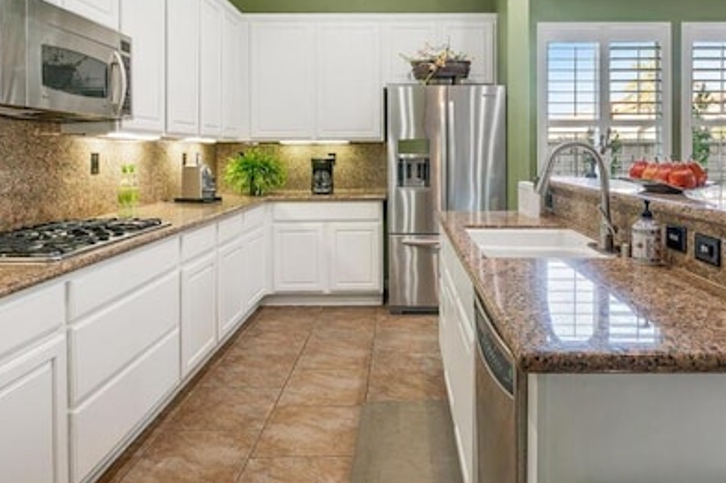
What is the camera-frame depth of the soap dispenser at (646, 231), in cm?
175.0
